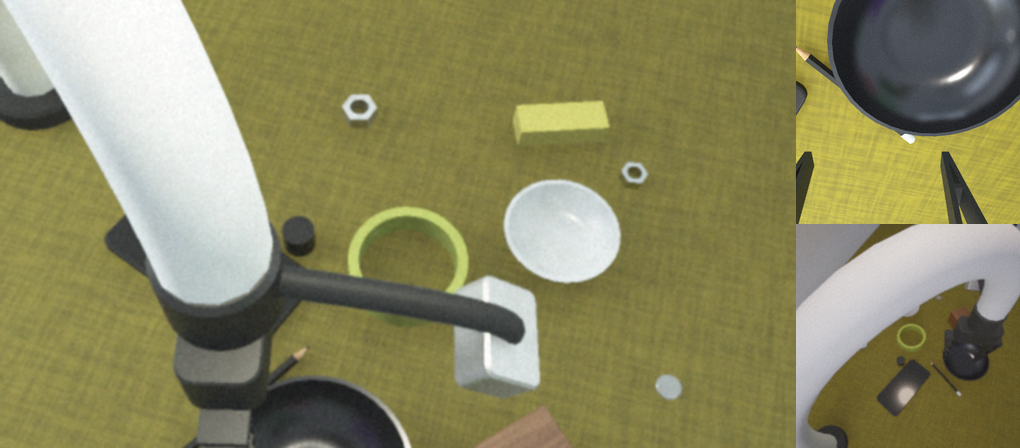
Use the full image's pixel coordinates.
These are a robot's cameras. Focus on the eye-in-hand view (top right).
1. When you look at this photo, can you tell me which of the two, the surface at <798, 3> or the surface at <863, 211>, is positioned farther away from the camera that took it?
the surface at <863, 211>
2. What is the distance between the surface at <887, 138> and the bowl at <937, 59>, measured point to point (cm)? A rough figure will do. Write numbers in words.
nine centimetres
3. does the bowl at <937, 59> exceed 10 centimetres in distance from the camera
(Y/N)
Y
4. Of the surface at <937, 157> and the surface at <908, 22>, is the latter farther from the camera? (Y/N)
N
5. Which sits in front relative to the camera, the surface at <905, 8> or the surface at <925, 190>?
the surface at <905, 8>
